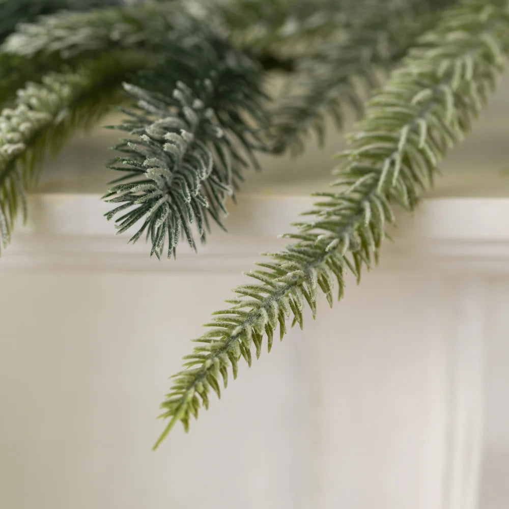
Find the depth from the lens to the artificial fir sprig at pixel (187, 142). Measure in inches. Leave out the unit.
13.3

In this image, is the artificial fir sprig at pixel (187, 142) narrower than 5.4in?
Yes

